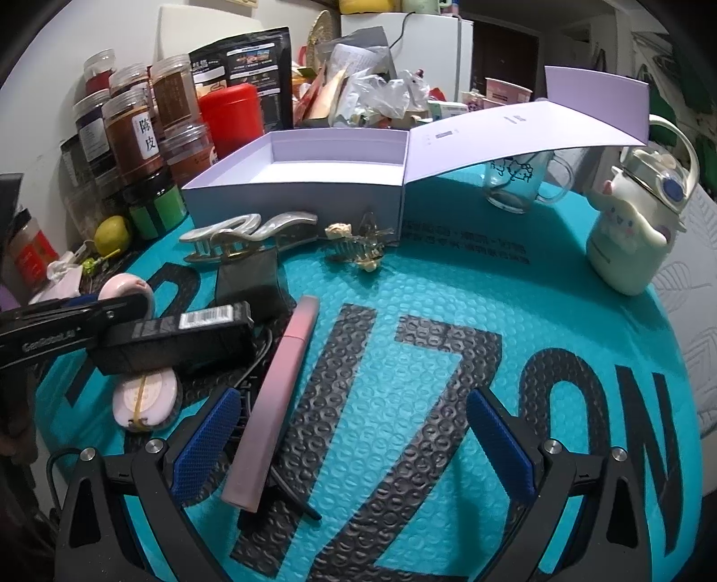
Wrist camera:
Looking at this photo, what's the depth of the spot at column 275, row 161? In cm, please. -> approx. 40.6cm
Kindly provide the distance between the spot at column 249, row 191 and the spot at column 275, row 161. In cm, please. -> approx. 23.8cm
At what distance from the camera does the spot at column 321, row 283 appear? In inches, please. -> approx. 8.1in
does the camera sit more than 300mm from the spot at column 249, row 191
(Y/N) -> N
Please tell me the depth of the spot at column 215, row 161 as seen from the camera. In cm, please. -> approx. 31.0cm
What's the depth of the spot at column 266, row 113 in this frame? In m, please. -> approx. 0.392m
